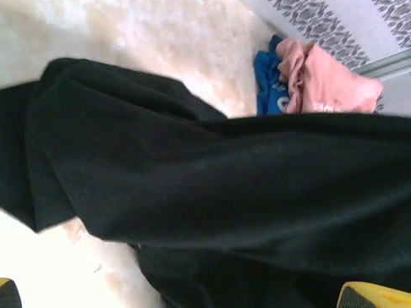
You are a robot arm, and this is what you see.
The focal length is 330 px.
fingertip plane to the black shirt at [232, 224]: 9.2 centimeters
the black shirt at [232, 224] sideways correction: 3.1 centimeters to the right
